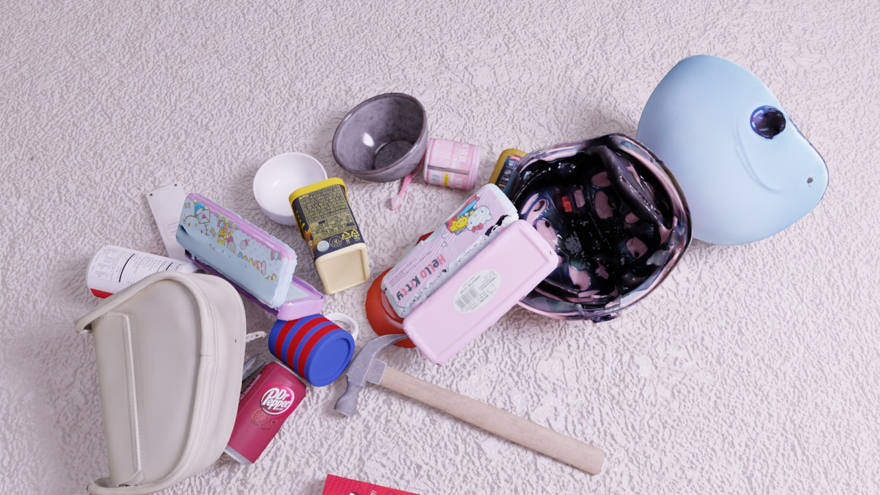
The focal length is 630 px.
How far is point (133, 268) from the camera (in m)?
0.785
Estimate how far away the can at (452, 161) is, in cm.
91.8
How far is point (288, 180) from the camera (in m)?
0.869
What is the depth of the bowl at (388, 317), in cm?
83.8
